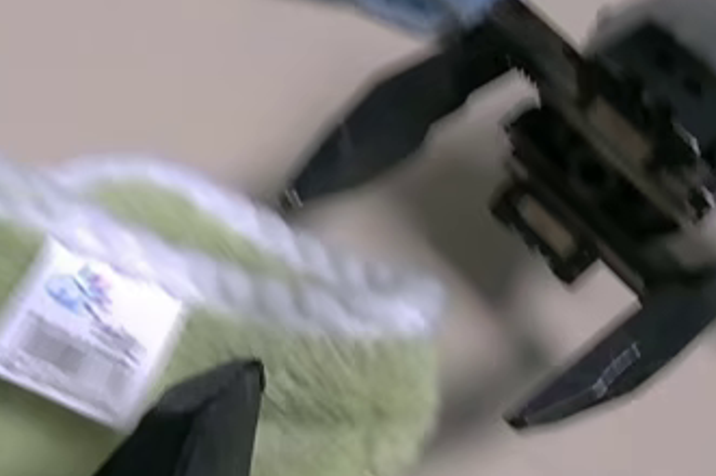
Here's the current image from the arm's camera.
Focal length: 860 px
Input: Can you tell whether the small white label at pixel (85, 334) is broader than 5 centimetres?
Output: No
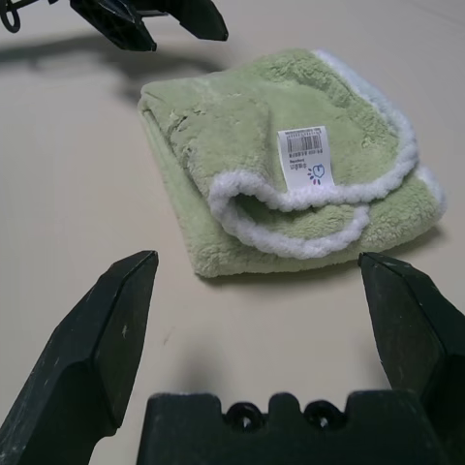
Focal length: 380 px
Input: Can you tell whether the green towel at pixel (212, 126) is broader than 27 centimetres?
Output: No
